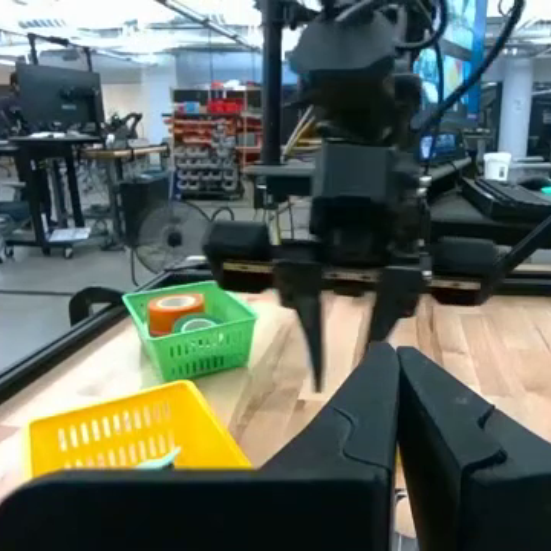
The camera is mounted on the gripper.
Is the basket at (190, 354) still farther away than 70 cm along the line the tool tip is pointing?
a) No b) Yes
a
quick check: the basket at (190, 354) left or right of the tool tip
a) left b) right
a
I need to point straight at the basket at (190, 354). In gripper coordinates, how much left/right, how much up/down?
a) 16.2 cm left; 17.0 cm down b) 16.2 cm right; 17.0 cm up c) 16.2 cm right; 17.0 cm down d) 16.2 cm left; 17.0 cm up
a
